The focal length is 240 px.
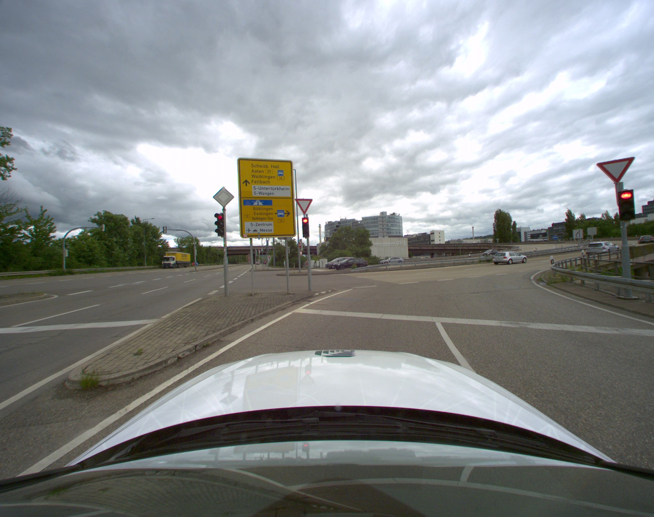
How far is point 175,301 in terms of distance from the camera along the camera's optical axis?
954cm

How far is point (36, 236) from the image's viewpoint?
29.3 m

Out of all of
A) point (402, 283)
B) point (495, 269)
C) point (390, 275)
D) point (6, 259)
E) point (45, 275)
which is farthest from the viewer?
point (45, 275)

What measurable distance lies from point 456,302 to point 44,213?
154 feet

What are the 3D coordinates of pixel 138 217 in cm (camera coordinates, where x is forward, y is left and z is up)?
(5247, 4146, 828)

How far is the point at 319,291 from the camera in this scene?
10756 mm

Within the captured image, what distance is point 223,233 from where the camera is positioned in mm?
9653

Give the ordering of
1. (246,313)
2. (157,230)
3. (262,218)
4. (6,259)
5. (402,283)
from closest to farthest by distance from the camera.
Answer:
1. (246,313)
2. (262,218)
3. (402,283)
4. (6,259)
5. (157,230)

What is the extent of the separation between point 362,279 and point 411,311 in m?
10.7

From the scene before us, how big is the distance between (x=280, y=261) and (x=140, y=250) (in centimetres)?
3026

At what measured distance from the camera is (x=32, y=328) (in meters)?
5.71

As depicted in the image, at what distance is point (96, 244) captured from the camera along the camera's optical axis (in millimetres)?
38581

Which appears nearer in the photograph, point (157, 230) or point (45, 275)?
point (45, 275)

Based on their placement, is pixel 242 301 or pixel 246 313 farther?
pixel 242 301

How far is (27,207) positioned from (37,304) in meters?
28.9

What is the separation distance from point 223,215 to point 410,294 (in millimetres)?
8122

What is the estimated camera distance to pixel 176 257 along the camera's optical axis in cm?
6247

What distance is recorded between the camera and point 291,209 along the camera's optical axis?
10451 millimetres

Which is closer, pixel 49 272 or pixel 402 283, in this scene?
pixel 402 283

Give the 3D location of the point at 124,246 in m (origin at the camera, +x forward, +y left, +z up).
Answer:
(45.55, 38.54, 1.95)

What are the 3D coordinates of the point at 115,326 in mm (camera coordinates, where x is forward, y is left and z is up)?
(5890, 5195, -1639)

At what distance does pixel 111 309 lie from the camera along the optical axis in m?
7.87

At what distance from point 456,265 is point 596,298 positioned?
74.3 feet
